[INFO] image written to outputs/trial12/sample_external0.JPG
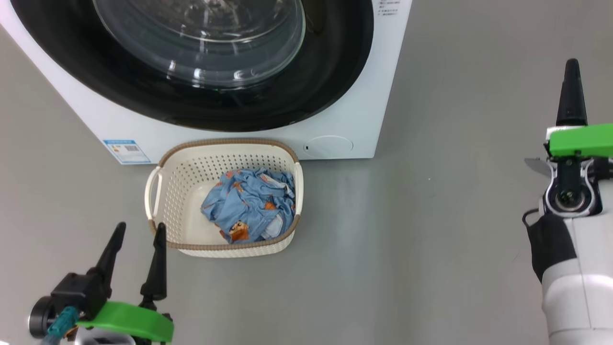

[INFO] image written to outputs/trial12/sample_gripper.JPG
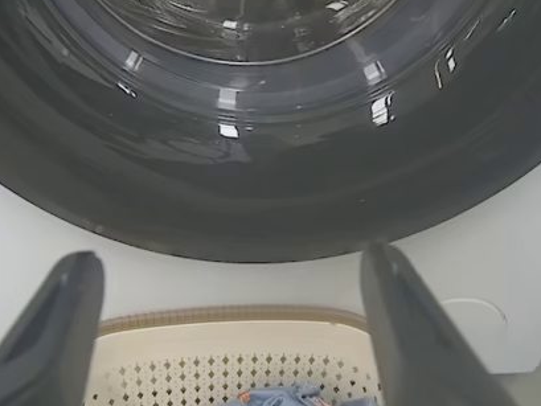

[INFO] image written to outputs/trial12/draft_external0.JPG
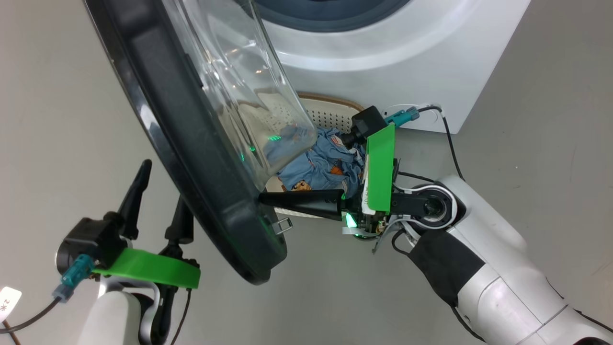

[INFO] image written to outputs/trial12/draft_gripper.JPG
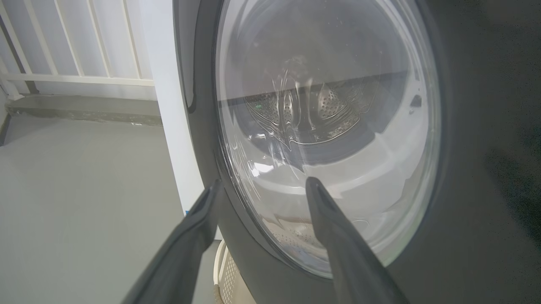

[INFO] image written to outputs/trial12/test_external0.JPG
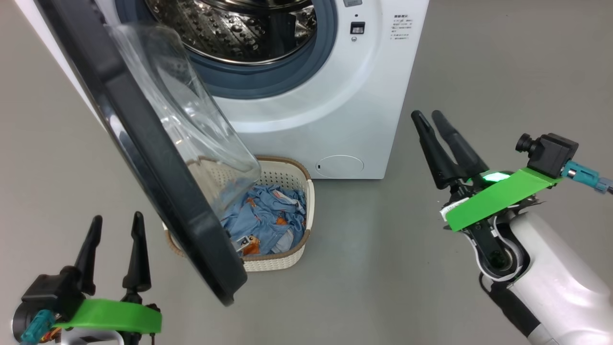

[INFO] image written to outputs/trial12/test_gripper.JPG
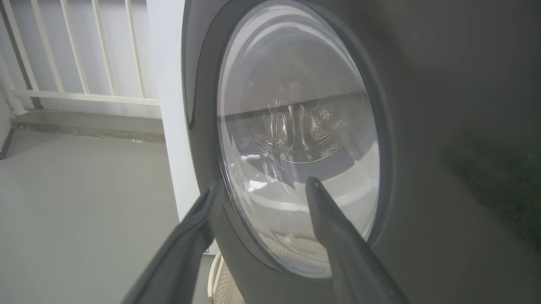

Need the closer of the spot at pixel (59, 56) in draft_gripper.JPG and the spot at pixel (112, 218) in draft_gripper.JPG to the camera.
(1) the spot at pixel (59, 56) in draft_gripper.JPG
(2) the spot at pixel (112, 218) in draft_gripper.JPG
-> 2
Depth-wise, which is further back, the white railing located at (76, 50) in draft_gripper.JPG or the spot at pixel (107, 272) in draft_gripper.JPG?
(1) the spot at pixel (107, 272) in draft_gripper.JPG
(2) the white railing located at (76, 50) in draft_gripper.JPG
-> 2
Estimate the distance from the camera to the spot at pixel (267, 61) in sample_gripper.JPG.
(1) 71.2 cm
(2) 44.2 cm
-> 2
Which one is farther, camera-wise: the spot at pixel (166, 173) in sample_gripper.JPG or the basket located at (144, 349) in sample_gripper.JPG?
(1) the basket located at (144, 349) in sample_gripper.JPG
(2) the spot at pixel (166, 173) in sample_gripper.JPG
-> 1
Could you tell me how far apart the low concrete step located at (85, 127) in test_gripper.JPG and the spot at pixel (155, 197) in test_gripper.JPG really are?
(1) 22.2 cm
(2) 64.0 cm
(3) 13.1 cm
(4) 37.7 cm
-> 2
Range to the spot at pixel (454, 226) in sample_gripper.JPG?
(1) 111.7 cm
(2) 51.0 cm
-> 2
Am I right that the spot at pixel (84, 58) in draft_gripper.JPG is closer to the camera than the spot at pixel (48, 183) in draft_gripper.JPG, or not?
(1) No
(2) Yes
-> 1
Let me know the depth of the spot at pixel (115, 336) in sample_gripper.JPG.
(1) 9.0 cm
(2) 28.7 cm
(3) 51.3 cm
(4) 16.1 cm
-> 3
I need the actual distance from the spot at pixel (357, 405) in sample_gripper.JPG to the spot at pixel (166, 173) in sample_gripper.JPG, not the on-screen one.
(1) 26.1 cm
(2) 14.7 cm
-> 1
